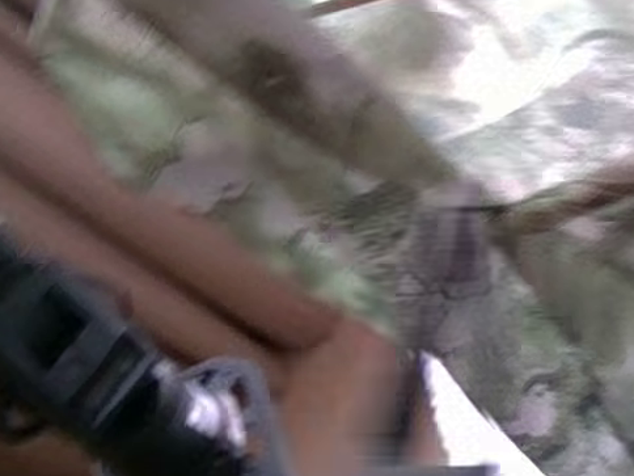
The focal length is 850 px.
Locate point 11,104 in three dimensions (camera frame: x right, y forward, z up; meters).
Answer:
(-0.462, 1.462, 0.209)

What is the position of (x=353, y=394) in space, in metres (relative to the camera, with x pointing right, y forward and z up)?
(0.079, 1.787, -0.324)

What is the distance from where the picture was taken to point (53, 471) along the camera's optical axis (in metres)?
2.156

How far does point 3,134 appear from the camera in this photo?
150.1cm

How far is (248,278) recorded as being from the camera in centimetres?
178.3

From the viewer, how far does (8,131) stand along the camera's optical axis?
1500mm

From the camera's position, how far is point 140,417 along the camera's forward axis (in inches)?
25.54

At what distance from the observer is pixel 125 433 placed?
2.113 ft

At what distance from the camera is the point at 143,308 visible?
68.24 inches

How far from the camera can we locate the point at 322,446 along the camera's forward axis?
1.777 metres

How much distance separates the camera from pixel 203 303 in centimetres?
180.9

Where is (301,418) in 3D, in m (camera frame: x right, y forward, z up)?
(-0.025, 1.840, -0.382)
